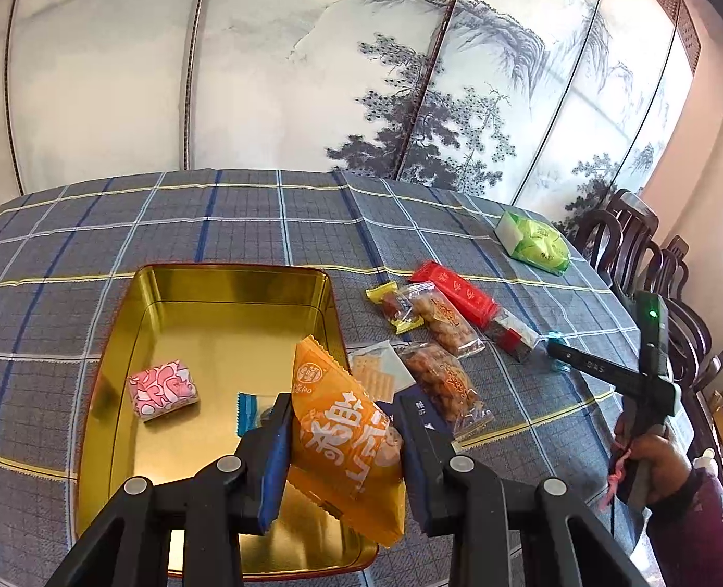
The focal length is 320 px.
[request] Is it the spot at pixel (372, 384) or the spot at pixel (432, 263) that's farther from the camera?
[reply] spot at pixel (432, 263)
[request] Estimate how far from the lens the spot at pixel (449, 309) is. Report lengths in cm. A rough figure will do. Leave out the unit.
[reply] 34
[request] the depth at the spot at pixel (418, 285), in cm? A rough figure will do. Leave out the unit.
[reply] 36
[request] Estimate how far the spot at pixel (510, 195) lies from the spot at pixel (432, 263) in the physical scene. Report lengths in cm. A rough figure will do. Leave out the unit.
[reply] 73
[request] What's the depth to the spot at pixel (510, 195), in cm? A rough figure will do. Leave out the unit.
[reply] 96
[request] What's the depth of the spot at pixel (248, 378) in this frame, in cm? A rough figure will do. Leave out the unit.
[reply] 24
[request] Say whether the spot at pixel (446, 107) is located less than 200cm from the camera that shot this. Return a boolean.
[reply] true
